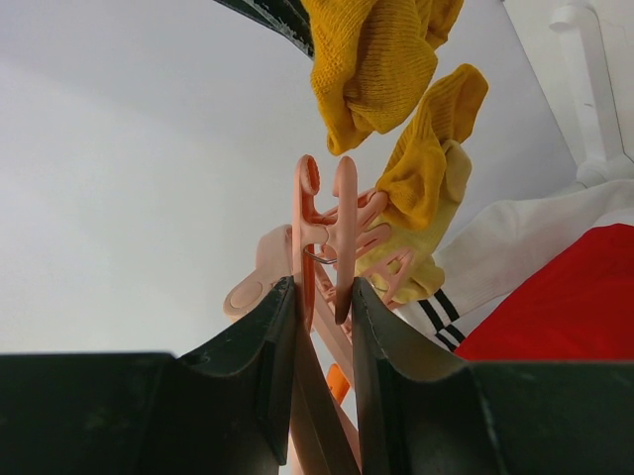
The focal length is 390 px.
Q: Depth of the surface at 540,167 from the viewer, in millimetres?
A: 495
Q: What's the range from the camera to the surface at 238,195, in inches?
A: 19.7
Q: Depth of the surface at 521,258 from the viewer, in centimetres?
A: 36.3
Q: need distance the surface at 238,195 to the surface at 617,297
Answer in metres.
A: 0.404
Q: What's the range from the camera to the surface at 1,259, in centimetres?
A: 50.1
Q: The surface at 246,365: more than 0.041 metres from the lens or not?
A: yes
